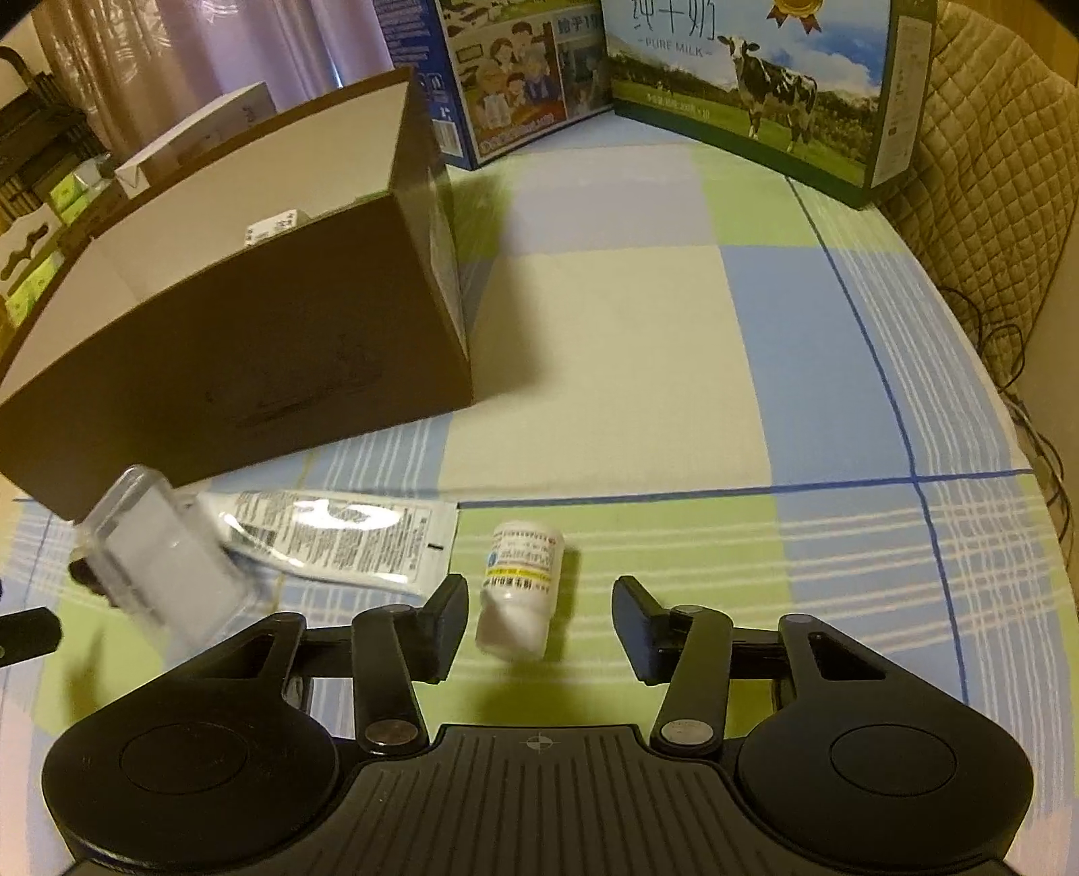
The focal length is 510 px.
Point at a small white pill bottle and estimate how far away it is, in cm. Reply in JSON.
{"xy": [518, 597], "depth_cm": 16.7}
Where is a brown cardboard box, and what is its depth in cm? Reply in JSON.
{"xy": [185, 351], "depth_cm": 17.3}
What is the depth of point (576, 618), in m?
0.184
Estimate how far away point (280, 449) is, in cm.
24.2
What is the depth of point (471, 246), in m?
0.319
